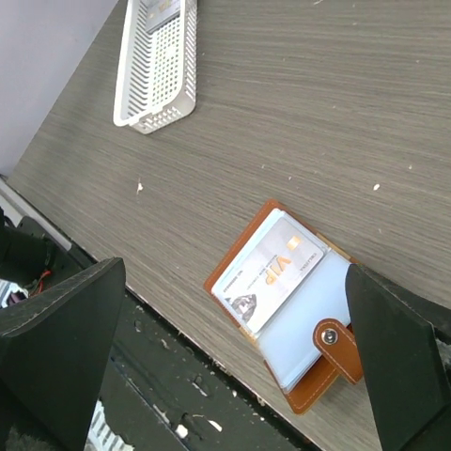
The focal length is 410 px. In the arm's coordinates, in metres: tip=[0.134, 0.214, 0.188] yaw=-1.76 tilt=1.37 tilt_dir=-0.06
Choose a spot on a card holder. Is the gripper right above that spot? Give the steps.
Card holder: pixel (332, 343)
Spot straight below the gripper: (344, 331)
Offset right in the picture ≈ -0.008 m
Offset up in the picture ≈ -0.007 m
Picture right, in the arm's axes = (cos(yaw), sin(yaw)) = (cos(-1.76), sin(-1.76)) = (-0.188, -0.982)
Picture up, in the arm's axes = (-sin(yaw), cos(yaw)) = (0.982, -0.188)
Move = offset right × picture right + offset up × picture up = -0.008 × (-0.188, -0.982) + (-0.007) × (0.982, -0.188) = (-0.005, 0.009) m
Target = tip + move = (0.134, 0.214) + (-0.005, 0.009) = (0.129, 0.223) m
Distance to move = √((-0.005)² + 0.009²) = 0.010 m
Lined up (within 0.02 m)? 0.010 < 0.02, so yes
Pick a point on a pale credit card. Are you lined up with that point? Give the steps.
Pale credit card: pixel (279, 262)
Spot straight below the gripper: (344, 331)
Offset right in the picture ≈ -0.061 m
Offset up in the picture ≈ 0.069 m
Picture right, in the arm's axes = (cos(yaw), sin(yaw)) = (cos(-1.76), sin(-1.76)) = (-0.188, -0.982)
Picture up, in the arm's axes = (-sin(yaw), cos(yaw)) = (0.982, -0.188)
Move = offset right × picture right + offset up × picture up = -0.061 × (-0.188, -0.982) + 0.069 × (0.982, -0.188) = (0.079, 0.047) m
Target = tip + move = (0.134, 0.214) + (0.079, 0.047) = (0.213, 0.261) m
Distance to move = √(0.079² + 0.047²) = 0.092 m
Lined up (within 0.02 m)? 0.092 ≥ 0.02, so no
